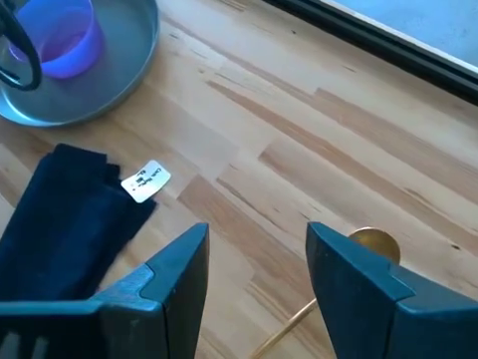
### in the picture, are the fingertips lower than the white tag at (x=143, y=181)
Yes.

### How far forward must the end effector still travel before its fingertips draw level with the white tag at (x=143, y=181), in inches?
Around 10.1 in forward.

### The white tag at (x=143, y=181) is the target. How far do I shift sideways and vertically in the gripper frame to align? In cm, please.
Go 11.1 cm left and 7.8 cm down.

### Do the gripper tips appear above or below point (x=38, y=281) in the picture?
The gripper tips appear above point (x=38, y=281) in the picture.

